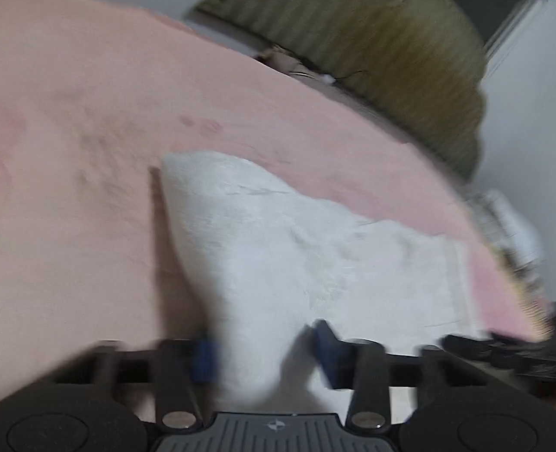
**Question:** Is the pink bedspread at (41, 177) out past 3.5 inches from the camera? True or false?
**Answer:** True

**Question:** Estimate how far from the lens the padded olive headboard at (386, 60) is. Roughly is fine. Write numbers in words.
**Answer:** Fifty-two inches

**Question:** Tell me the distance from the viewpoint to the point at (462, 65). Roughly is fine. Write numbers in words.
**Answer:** Fifty-four inches

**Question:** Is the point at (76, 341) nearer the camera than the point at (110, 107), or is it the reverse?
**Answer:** The point at (76, 341)

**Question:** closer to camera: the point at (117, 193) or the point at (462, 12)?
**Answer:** The point at (117, 193)

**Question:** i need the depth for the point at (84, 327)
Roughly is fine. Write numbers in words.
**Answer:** Four inches

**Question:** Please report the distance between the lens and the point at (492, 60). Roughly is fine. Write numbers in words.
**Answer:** Fifty-five inches

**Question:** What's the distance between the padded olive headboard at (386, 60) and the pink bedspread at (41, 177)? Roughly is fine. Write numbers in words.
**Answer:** Sixty-one inches

